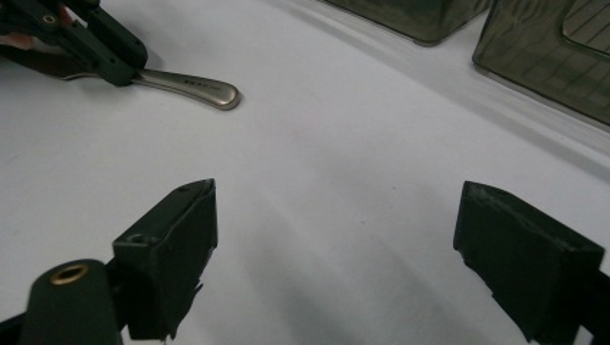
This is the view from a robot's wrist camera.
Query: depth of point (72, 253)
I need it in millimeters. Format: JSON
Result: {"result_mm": 140}
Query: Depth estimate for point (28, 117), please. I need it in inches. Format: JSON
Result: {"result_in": 8.1}
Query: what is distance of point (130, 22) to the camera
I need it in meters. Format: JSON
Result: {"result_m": 0.272}
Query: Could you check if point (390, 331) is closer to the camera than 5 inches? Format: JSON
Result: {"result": true}
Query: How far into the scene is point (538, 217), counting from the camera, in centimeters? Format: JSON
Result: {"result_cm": 6.9}
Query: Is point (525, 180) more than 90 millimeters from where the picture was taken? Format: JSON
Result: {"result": true}
